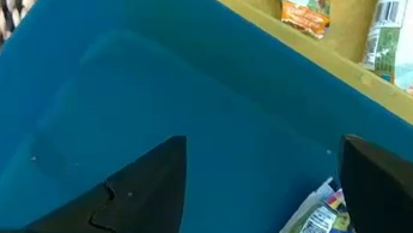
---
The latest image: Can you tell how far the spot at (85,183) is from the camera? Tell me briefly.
7.4in, roughly.
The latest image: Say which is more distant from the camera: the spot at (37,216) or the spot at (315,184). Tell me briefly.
The farther one is the spot at (315,184).
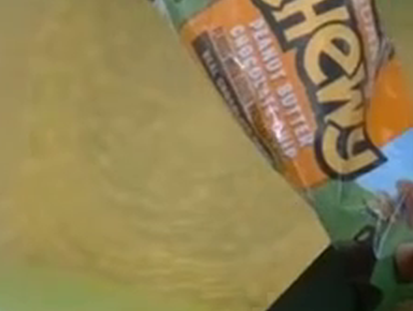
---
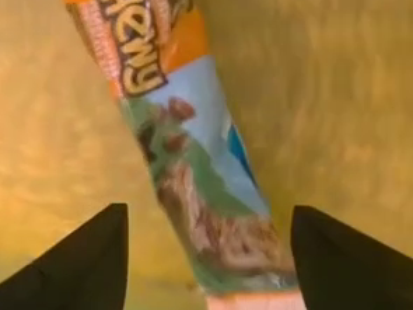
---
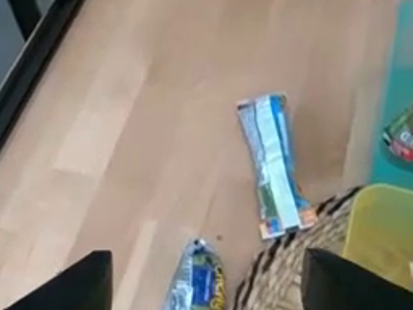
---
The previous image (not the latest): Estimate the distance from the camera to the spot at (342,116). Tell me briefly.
5.4in from the camera.
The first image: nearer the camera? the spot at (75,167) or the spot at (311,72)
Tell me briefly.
The spot at (311,72).
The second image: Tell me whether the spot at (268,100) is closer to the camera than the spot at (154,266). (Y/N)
Y
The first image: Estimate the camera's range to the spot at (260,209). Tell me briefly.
Roughly 8.1in.
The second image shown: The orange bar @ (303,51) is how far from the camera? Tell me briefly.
3.3in from the camera.
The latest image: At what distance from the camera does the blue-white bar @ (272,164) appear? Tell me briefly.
I'd estimate 16.2in.
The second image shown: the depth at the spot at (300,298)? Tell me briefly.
I'd estimate 2.9in.
